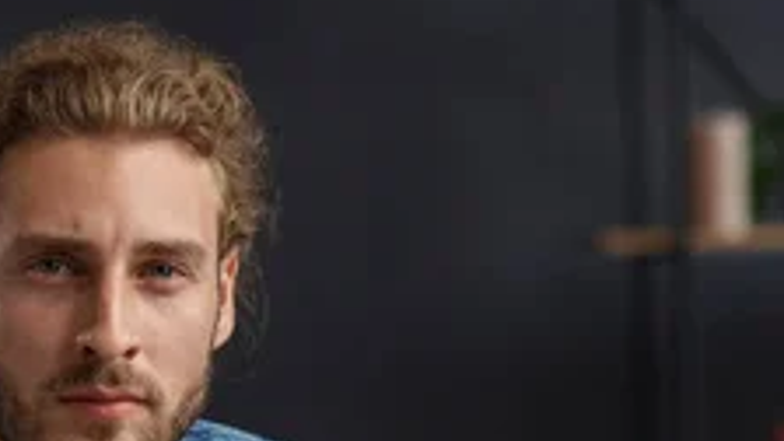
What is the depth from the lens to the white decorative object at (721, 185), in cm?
435.5
